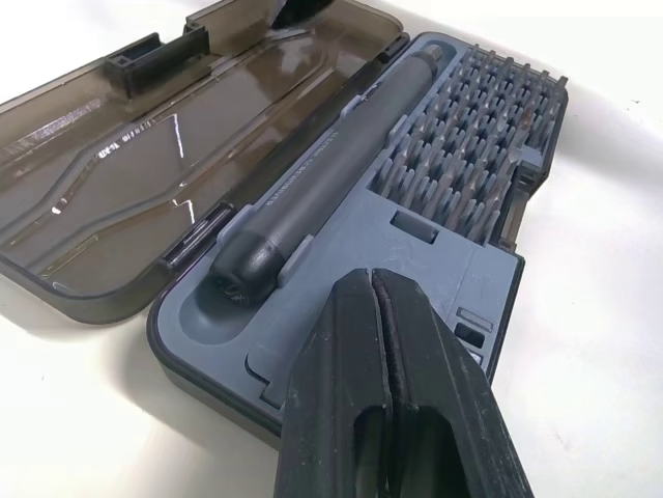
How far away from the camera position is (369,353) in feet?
0.211

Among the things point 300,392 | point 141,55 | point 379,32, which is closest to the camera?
point 300,392

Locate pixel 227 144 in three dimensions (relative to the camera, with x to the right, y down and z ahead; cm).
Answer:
(-3.8, -3.9, 15.1)

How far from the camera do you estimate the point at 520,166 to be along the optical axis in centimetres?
15.2

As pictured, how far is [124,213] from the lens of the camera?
0.410ft

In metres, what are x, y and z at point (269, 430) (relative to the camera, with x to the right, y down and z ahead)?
(-0.013, 0.037, 0.084)

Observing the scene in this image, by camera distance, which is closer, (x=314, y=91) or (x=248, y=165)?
(x=248, y=165)

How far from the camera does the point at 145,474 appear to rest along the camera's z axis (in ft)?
0.281

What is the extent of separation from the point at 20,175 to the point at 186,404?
9.4 cm

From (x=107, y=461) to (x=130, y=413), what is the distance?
0.033ft

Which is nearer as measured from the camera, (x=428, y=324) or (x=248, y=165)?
(x=428, y=324)

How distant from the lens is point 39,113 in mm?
146

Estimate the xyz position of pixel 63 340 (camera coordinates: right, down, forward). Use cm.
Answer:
(-6.6, 2.2, 10.0)

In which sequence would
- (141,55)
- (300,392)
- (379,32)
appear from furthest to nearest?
(379,32)
(141,55)
(300,392)

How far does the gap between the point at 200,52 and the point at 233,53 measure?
0.016 m

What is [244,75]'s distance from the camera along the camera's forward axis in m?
0.179

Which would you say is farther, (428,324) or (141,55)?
(141,55)

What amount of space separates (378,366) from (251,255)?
0.047 m

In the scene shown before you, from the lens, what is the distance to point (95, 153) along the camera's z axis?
13.9cm

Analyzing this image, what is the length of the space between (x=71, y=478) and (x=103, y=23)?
0.191 metres

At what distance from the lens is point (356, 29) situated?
0.219 meters

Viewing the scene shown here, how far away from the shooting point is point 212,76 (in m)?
0.174

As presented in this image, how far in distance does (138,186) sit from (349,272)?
7.9 cm
